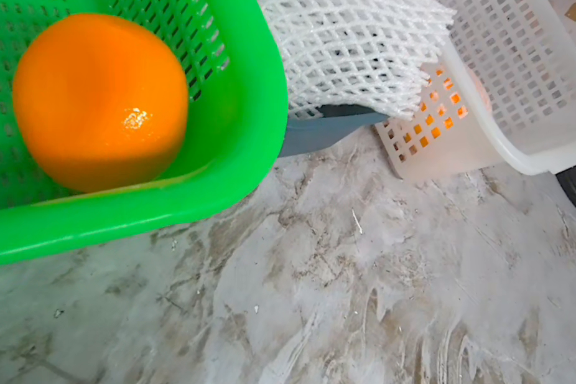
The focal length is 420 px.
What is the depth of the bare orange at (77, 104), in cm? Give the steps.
Real size ≈ 7.1 cm
Endpoints: (17, 117), (186, 82)
Size in the image = √((186 - 17)² + (117 - 82)²) = 173 px
Distance from the camera = focal length × real size / size in the image = 420 × 7.1 / 173 = 17.2 cm
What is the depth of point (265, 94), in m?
0.169
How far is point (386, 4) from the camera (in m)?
0.249
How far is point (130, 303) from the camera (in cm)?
20.4
